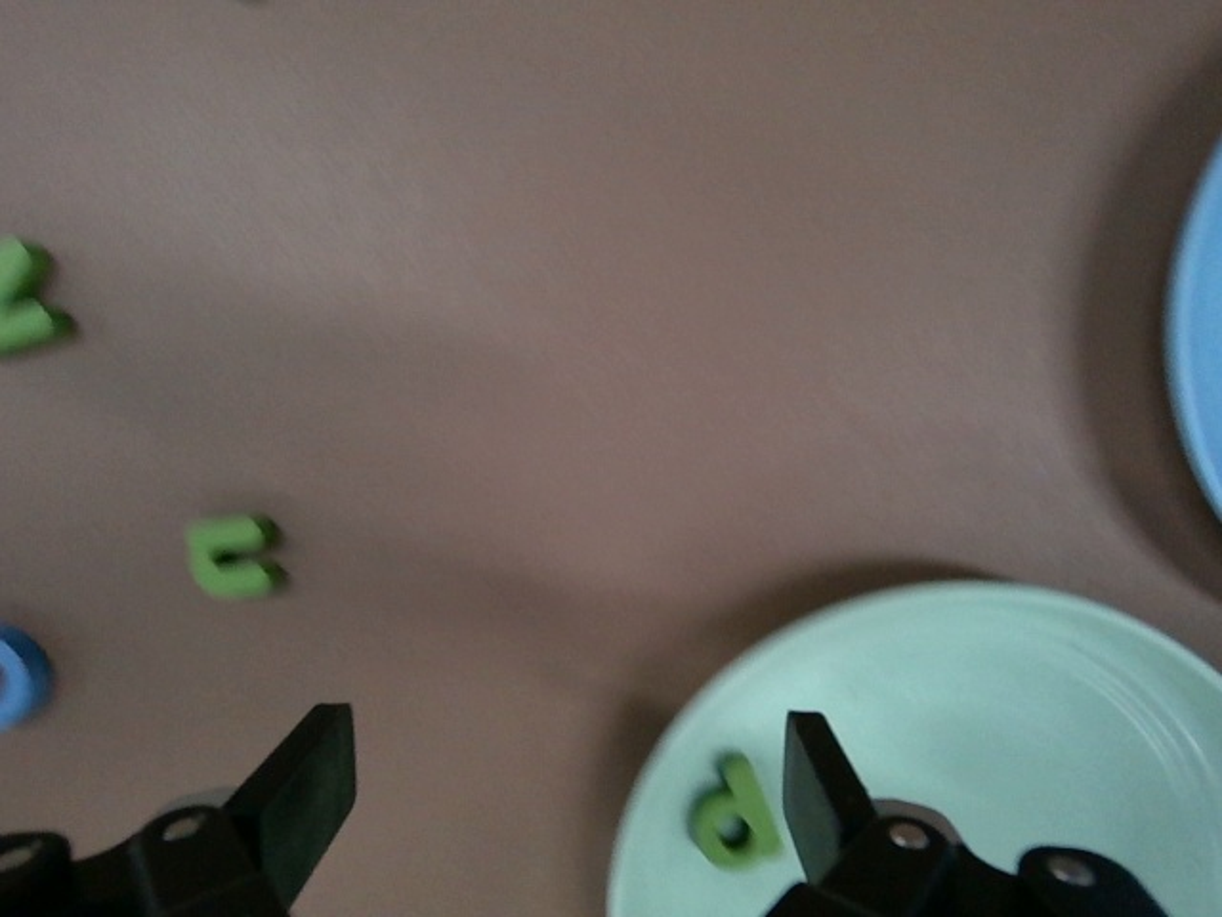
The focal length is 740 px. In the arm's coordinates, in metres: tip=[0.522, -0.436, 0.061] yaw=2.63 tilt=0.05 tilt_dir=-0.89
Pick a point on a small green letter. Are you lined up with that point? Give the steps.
Small green letter: at (235, 554)
Going straight down, the gripper lands at: (593, 650)
Offset right in the image ~ -0.113 m
Offset up in the image ~ 0.030 m
Image right, in the arm's axes = (cos(yaw), sin(yaw)) = (cos(2.63), sin(2.63)) = (-0.872, 0.490)
Image up, in the arm's axes = (-sin(yaw), cos(yaw)) = (-0.490, -0.872)
Move = offset right * image right + offset up * image up = -0.113 * (-0.872, 0.490) + 0.030 * (-0.490, -0.872) = (0.084, -0.082) m
New position = tip + move = (0.522, -0.436) + (0.084, -0.082) = (0.606, -0.518) m
Length of the move = sqrt(0.084**2 + (-0.082)**2) = 0.117 m
Lined up (within 0.02 m)? 0.117 >= 0.02, so no
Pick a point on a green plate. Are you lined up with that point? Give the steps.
Green plate: at (993, 709)
Going straight down, the gripper lands at: (593, 650)
Offset right in the image ~ 0.121 m
Offset up in the image ~ -0.018 m
Image right, in the arm's axes = (cos(yaw), sin(yaw)) = (cos(2.63), sin(2.63)) = (-0.872, 0.490)
Image up, in the arm's axes = (-sin(yaw), cos(yaw)) = (-0.490, -0.872)
Move = offset right * image right + offset up * image up = 0.121 * (-0.872, 0.490) + (-0.018) * (-0.490, -0.872) = (-0.097, 0.075) m
New position = tip + move = (0.522, -0.436) + (-0.097, 0.075) = (0.425, -0.361) m
Length of the move = sqrt((-0.097)**2 + 0.075**2) = 0.123 m
Lined up (within 0.02 m)? 0.123 >= 0.02, so no
